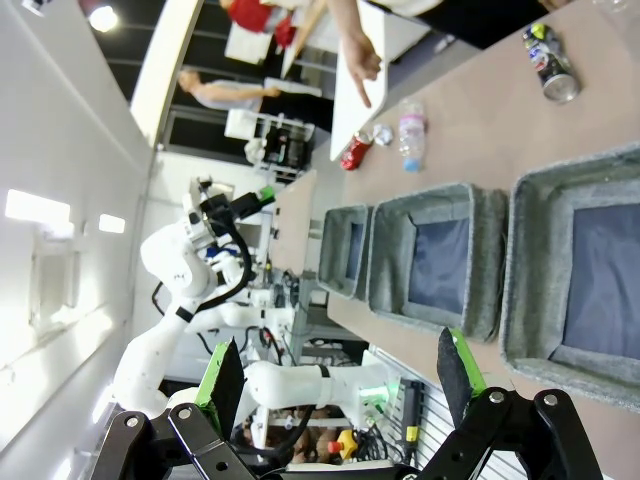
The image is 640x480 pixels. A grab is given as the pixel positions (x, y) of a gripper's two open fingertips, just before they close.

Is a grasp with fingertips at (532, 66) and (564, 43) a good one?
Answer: Yes

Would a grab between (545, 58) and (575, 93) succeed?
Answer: No

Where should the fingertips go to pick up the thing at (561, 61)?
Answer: [[532, 77], [571, 44]]

